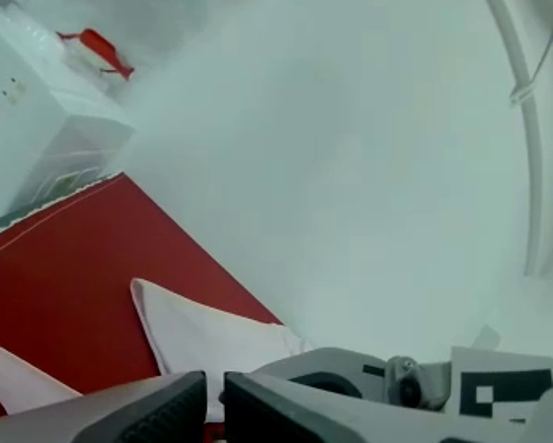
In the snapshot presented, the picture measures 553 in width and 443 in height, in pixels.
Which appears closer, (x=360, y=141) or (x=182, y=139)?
(x=182, y=139)

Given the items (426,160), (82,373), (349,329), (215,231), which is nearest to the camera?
(82,373)

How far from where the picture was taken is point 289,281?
0.618 m

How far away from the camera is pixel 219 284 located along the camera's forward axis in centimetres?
41.7

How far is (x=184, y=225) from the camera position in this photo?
47.8 cm

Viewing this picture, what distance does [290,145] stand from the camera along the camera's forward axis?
519mm

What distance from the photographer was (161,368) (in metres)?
0.140

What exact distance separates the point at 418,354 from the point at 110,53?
146.9 cm

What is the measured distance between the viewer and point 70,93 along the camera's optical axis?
15.1 centimetres

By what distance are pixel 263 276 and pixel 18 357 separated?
1.779 ft

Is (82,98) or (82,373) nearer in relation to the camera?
(82,373)

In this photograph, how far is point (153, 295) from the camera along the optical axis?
195 mm

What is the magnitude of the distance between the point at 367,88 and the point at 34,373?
694mm

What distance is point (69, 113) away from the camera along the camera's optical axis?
0.135m

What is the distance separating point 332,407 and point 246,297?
47.4 cm

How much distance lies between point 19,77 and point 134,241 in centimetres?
20.3

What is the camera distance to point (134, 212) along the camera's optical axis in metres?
0.311

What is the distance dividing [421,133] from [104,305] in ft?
2.577

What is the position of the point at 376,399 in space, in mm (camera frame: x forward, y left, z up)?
(117, -63, -98)

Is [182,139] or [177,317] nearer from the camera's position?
[177,317]

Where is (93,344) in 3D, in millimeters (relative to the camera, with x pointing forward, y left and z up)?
(103, 106, -72)

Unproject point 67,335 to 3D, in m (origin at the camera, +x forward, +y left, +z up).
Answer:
(0.092, 0.114, -0.062)

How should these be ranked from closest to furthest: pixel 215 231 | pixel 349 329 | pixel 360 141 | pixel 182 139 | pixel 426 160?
1. pixel 182 139
2. pixel 215 231
3. pixel 360 141
4. pixel 426 160
5. pixel 349 329
